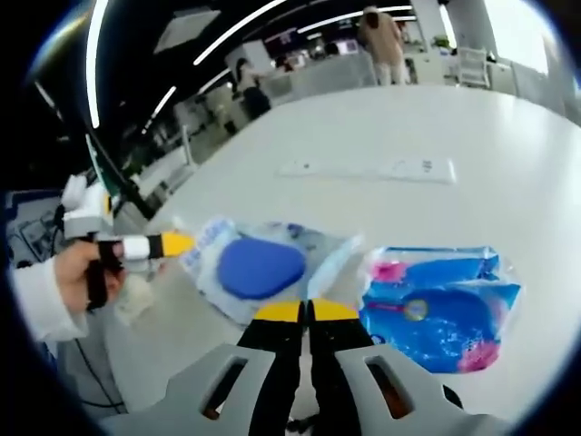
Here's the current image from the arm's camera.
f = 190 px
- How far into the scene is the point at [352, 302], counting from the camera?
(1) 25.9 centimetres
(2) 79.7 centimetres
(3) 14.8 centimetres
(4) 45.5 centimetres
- 3
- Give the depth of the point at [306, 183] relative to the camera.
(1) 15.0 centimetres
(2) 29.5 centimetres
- 2
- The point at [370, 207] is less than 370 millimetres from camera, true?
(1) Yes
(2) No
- 1
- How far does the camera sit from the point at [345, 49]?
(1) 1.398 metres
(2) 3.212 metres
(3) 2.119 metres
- 3
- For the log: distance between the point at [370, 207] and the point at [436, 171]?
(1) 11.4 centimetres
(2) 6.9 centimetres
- 1
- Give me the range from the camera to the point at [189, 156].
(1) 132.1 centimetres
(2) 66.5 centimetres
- 1
